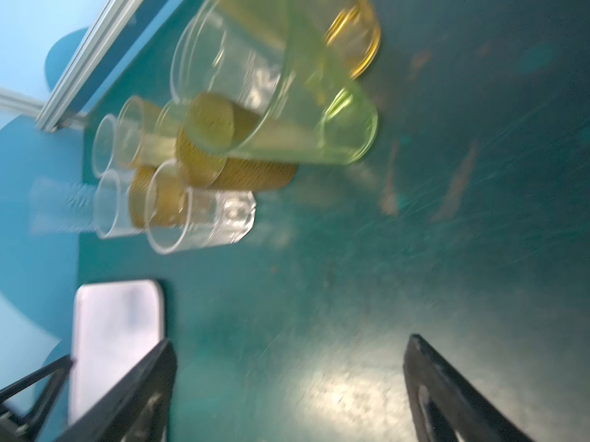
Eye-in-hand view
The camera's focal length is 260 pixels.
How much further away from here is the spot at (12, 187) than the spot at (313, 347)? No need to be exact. Approx. 35 cm
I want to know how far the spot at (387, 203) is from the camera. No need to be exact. Approx. 21 cm
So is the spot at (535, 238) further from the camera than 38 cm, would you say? Nope
